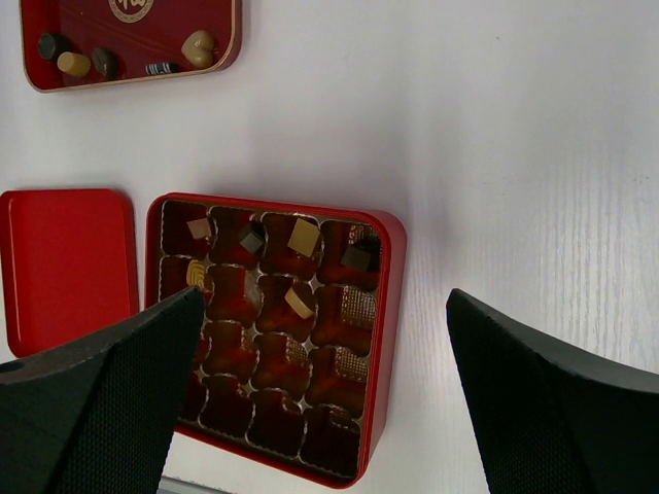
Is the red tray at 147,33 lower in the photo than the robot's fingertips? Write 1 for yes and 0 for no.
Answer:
0
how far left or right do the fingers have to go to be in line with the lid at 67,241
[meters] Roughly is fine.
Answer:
left 0.27 meters
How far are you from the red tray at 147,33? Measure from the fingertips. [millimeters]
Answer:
325 millimeters
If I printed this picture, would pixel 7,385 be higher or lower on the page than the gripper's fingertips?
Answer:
lower
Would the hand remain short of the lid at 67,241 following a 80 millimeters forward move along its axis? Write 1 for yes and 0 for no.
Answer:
1
